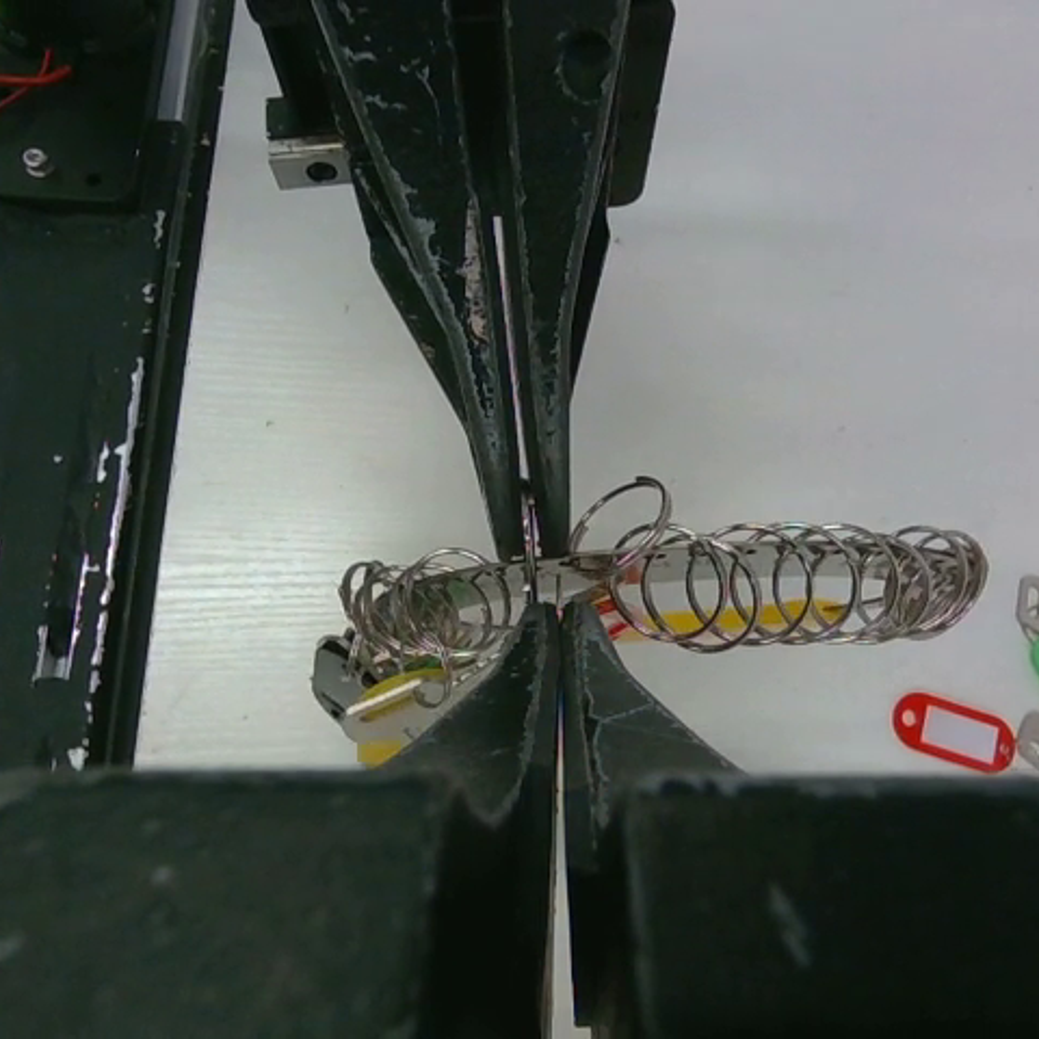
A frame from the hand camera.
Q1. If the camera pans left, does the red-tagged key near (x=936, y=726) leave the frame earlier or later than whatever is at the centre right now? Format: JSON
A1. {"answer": "earlier"}

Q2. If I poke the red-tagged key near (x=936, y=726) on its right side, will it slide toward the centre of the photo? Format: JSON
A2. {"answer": "yes"}

